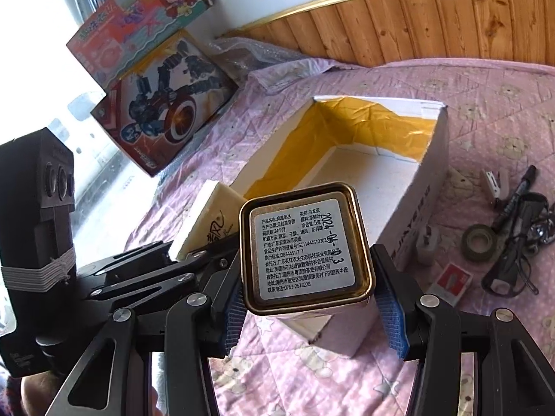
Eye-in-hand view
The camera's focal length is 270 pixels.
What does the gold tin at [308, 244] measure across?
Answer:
About 4.7 cm across.
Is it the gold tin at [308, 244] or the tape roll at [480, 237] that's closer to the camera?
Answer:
The gold tin is nearer the lens.
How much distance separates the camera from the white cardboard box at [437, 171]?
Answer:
Approximately 29.5 cm.
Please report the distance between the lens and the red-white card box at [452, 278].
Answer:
Around 24.9 cm.
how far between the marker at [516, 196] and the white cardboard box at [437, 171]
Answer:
Around 12.8 cm.
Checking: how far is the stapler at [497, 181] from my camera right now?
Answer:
Somewhere near 30.3 cm.
